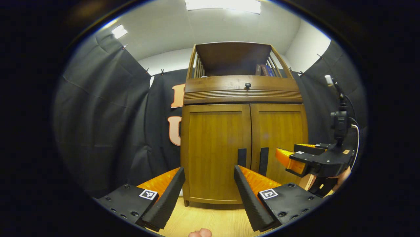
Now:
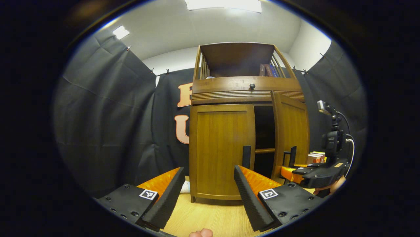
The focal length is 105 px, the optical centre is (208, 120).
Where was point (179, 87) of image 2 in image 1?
[173, 87]
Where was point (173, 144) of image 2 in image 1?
[167, 146]
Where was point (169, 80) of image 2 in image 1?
[163, 80]
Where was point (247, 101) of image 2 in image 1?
[242, 101]
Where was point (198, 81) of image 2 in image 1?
[191, 80]
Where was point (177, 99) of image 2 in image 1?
[171, 100]
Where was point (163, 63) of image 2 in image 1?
[158, 63]
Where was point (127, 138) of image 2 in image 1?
[119, 138]
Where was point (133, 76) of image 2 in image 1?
[127, 76]
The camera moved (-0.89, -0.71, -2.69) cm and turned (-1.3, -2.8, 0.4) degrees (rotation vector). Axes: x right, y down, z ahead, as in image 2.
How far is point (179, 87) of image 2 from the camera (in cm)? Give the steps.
Match in image 1: (173, 87)
Lens distortion: too large to triangulate
Depth by eye: about 112.8 cm
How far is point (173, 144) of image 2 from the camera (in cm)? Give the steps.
Match in image 1: (167, 146)
Lens distortion: too large to triangulate
Depth by eye: about 104.9 cm
